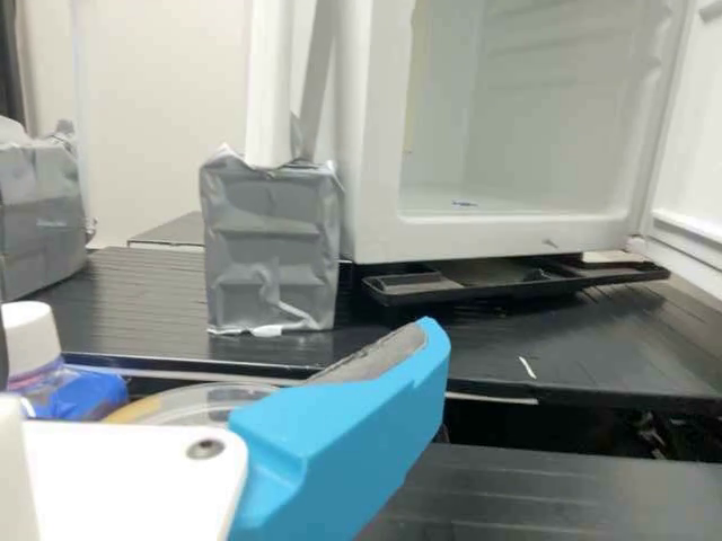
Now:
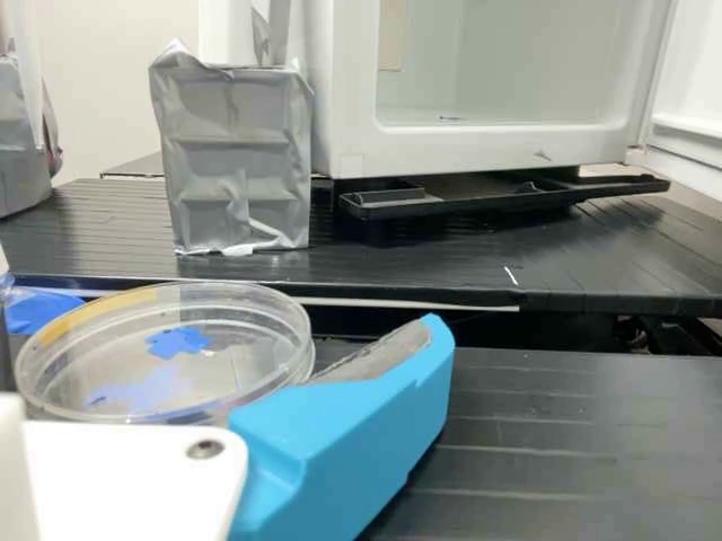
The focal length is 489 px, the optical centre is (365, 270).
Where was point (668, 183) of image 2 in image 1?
[668, 272]
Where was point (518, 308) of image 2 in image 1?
[536, 401]
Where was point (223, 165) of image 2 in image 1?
[259, 252]
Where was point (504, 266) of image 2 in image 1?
[519, 356]
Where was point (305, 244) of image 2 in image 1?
[330, 326]
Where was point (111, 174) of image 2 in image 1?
[138, 241]
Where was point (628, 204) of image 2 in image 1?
[631, 290]
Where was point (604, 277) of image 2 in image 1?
[614, 372]
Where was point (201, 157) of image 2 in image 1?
[239, 245]
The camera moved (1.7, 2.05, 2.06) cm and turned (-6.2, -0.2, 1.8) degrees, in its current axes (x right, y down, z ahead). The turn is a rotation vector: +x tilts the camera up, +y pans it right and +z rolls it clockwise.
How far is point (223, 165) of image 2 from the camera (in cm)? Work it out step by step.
Same point in image 1: (259, 252)
Lens distortion: small
Without the rotation = (259, 252) rotated by (6.2, 0.2, -1.8) degrees = (258, 202)
Shift in y = 202 − 165 = 37 px
Pixels from centre = 202 − 270 = -68 px
Depth = (focal length × move down − pixels from centre × move ahead) / shift = (489 × 2.05 − (-68) × 2.06) / 37 = (1002.45 − (-140.08)) / 37 = 1142.53 / 37 = 30.9 cm
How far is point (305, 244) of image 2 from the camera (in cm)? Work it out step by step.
Same point in image 1: (330, 326)
Lens distortion: small
Without the rotation = (330, 326) rotated by (6.2, 0.2, -1.8) degrees = (333, 274)
Shift in y = 274 − 244 = 30 px
Pixels from centre = 274 − 270 = 4 px
Depth = (focal length × move down − pixels from centre × move ahead) / shift = (489 × 2.05 − 4 × 2.06) / 30 = (1002.45 − 8.24) / 30 = 994.21 / 30 = 33.1 cm
